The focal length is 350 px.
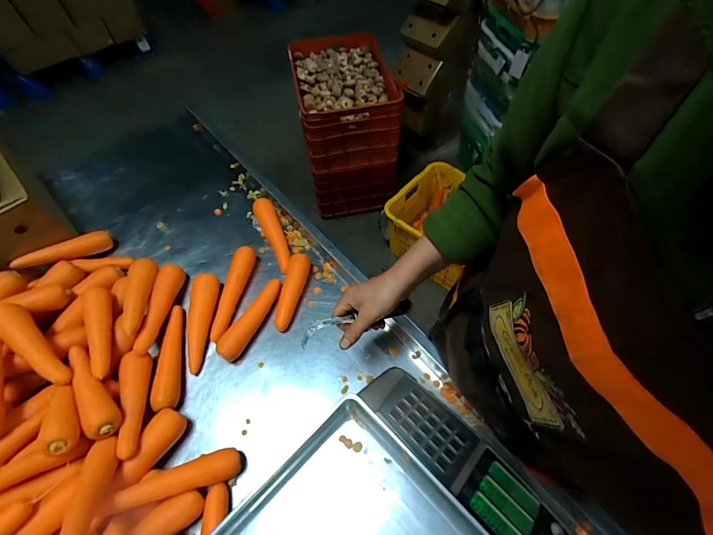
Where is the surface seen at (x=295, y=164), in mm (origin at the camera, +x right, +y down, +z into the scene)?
(-344, -580, 1981)

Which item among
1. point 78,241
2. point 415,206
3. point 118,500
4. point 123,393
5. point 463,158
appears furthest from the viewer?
point 463,158

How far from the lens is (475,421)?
56.0 cm

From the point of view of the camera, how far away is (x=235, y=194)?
866 millimetres

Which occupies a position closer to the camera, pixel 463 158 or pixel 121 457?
pixel 121 457

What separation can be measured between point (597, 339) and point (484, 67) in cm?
173.9

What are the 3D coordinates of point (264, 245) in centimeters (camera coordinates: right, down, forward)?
(-20.5, -5.0, 77.8)

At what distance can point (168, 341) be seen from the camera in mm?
630

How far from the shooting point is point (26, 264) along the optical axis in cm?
68.8

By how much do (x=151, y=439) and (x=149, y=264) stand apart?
0.324m

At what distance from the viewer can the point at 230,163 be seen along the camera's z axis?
36.38 inches

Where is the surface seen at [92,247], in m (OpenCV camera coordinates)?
(-0.566, -0.043, 0.749)

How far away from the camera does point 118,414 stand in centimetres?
51.3

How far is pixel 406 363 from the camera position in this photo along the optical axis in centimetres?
62.1

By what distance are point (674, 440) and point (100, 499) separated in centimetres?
59.2

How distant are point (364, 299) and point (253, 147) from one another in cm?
154.4

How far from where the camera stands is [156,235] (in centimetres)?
80.4

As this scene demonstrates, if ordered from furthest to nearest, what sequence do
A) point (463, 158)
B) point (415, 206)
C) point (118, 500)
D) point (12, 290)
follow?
1. point (463, 158)
2. point (415, 206)
3. point (12, 290)
4. point (118, 500)

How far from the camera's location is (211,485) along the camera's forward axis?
0.509 m

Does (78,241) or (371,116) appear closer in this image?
(78,241)

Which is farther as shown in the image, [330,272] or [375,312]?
[330,272]

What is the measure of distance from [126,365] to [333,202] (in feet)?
4.210

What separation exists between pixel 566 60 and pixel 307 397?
56.2 cm
